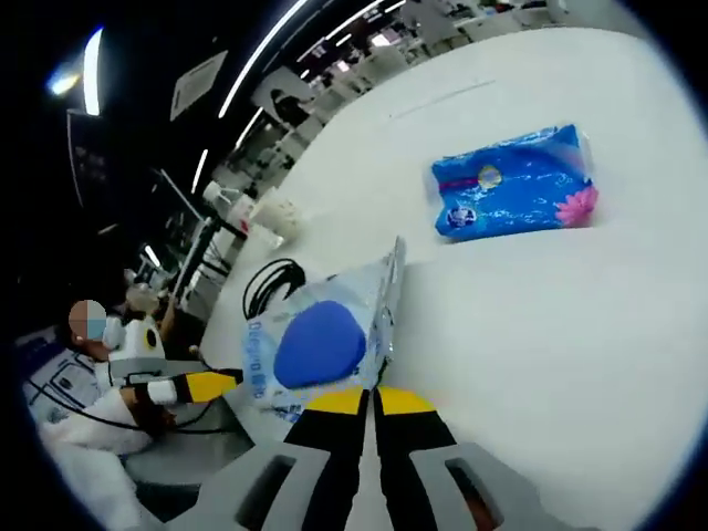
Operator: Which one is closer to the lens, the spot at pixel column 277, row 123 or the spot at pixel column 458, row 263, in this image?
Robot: the spot at pixel column 458, row 263
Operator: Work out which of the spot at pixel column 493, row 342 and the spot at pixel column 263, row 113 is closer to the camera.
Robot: the spot at pixel column 493, row 342
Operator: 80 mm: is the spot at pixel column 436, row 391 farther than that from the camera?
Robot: yes
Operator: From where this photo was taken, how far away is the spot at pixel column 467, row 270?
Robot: 148 mm
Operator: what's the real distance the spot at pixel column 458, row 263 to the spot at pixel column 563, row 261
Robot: 75 mm
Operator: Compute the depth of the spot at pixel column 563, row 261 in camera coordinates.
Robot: 102 mm
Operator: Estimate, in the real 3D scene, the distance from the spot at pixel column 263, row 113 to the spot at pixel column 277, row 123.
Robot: 385 mm
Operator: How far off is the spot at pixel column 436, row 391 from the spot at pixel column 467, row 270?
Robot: 81 mm
